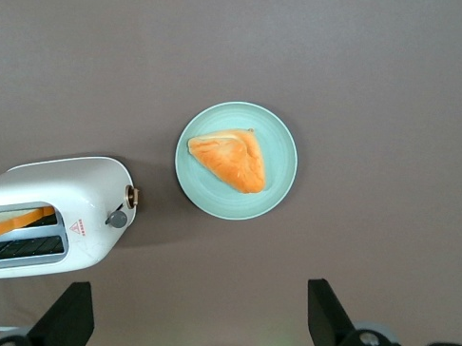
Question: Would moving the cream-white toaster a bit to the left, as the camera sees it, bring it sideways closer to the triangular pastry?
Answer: No.

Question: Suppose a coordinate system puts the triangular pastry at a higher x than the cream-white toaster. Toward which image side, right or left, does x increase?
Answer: Right.

